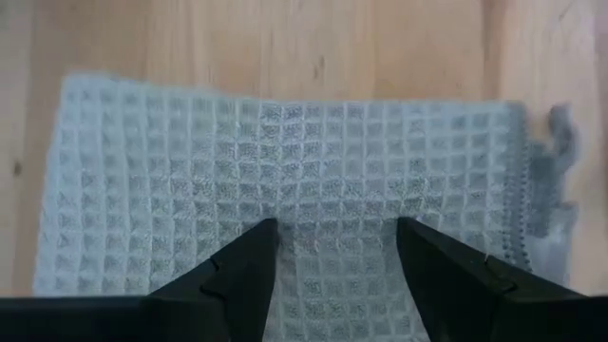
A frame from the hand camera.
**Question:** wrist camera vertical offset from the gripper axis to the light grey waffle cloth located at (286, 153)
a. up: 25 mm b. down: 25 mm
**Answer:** a

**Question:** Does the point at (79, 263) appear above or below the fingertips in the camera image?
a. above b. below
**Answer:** b

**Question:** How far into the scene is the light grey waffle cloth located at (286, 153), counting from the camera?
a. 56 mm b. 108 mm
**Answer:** b

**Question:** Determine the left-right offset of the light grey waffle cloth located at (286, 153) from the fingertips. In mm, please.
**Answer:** Left: 17 mm.

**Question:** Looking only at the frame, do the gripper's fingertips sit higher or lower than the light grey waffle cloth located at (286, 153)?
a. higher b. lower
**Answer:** b

